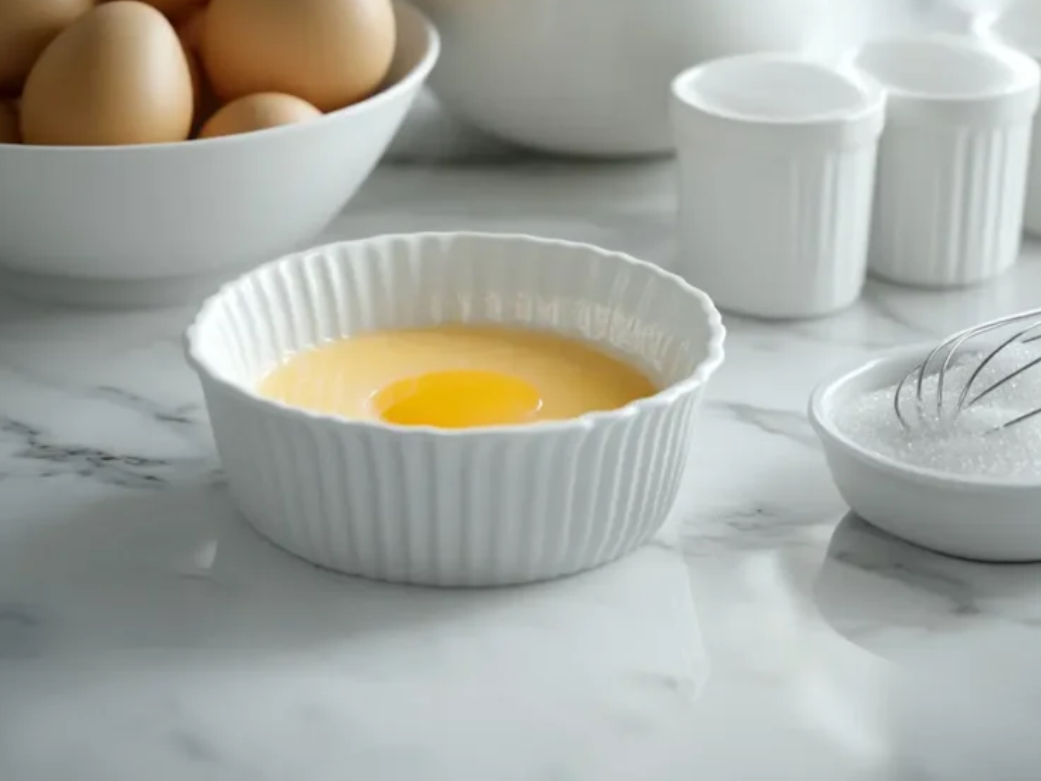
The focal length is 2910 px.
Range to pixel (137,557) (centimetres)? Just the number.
67
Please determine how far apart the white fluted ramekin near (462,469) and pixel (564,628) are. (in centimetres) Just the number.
4
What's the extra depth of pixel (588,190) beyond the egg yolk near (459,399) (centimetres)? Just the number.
20
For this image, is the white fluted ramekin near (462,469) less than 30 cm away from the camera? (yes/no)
no
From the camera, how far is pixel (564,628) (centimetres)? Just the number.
64
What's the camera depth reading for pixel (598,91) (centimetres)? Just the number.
85
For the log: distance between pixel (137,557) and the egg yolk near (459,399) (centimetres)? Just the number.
8
